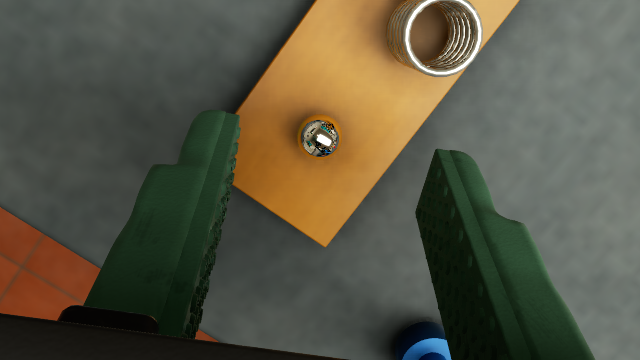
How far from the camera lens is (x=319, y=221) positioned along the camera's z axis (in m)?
0.20

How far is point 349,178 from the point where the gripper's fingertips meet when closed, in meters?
0.04

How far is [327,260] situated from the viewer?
21.2 cm

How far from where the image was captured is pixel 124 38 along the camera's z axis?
189 millimetres

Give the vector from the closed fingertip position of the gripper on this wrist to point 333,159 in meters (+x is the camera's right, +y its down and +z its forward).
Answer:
(0.001, -0.003, 0.042)

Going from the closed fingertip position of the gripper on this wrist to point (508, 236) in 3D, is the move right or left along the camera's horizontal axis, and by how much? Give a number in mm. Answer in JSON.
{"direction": "right", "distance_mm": 34}

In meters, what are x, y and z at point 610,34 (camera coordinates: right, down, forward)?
(0.094, -0.047, 0.196)

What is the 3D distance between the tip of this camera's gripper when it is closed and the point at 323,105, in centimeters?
4.2

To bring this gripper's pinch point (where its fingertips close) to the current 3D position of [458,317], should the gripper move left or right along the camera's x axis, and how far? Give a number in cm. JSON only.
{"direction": "right", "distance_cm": 2.3}

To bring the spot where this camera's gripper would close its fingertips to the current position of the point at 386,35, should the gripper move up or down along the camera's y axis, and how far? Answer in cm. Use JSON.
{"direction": "up", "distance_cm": 4.0}

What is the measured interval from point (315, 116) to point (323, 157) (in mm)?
13

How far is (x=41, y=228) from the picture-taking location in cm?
20.4

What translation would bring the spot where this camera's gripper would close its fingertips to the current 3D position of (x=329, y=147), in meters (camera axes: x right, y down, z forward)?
(0.000, -0.006, 0.028)

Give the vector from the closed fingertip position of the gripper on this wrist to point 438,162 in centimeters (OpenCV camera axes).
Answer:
(2.6, -0.1, -0.7)

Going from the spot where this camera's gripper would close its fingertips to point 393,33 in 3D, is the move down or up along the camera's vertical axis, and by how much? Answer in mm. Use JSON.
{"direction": "up", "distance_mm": 38}

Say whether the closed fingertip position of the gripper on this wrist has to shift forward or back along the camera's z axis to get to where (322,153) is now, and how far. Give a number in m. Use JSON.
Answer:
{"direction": "forward", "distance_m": 0.029}

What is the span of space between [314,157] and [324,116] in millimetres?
13

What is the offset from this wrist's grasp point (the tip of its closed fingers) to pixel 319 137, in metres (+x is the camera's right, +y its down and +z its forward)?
(-0.003, -0.009, 0.027)

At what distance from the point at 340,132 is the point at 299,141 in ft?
0.04

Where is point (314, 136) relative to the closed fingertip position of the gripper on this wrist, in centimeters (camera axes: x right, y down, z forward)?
(-0.5, -0.9, 2.7)
